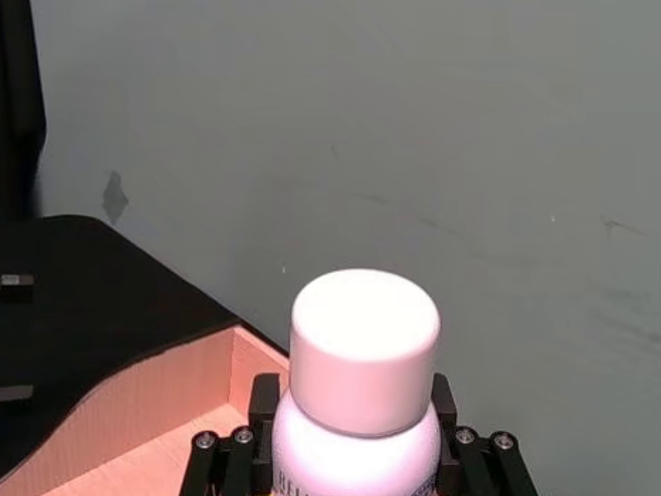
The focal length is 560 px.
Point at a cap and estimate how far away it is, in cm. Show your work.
Position in the image: (364, 326)
Endpoints: (351, 434), (372, 270)
Size in the image = √((372 - 351)² + (434 - 270)²) = 165 px
Physical size ≈ 3.9 cm
Distance = focal length · physical size / size in the image = 560 · 3.9 / 165 = 13.2 cm
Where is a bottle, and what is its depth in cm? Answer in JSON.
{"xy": [354, 435], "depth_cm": 12.0}
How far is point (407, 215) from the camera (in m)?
0.438
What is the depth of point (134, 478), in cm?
28.3
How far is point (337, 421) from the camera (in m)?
0.119
